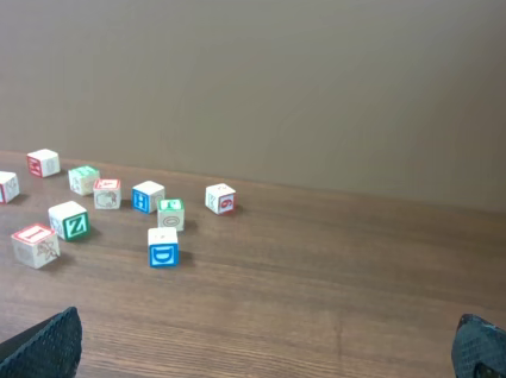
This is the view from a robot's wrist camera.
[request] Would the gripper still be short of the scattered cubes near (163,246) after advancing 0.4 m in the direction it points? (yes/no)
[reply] No.
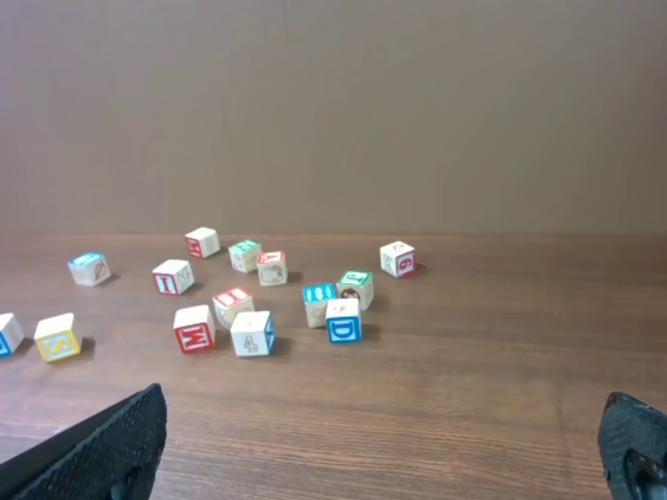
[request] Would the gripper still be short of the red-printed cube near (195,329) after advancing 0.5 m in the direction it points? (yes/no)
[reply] No.
